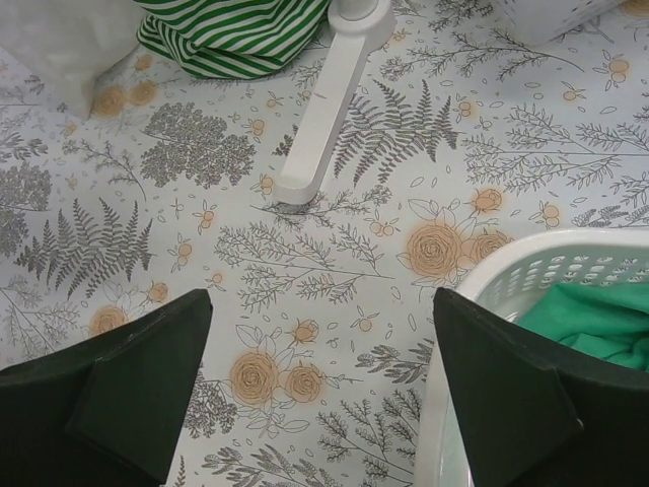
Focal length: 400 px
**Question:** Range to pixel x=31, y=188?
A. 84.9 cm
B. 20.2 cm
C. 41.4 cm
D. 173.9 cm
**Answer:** C.

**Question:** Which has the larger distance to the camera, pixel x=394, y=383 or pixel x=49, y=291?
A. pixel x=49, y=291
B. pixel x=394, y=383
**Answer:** A.

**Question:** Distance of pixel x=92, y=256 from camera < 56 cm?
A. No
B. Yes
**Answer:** B.

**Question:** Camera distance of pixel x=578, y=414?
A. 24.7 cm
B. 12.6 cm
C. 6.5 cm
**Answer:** C.

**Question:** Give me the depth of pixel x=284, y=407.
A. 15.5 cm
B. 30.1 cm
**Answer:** B.

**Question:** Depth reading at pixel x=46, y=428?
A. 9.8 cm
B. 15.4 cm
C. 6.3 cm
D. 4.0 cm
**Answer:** C.

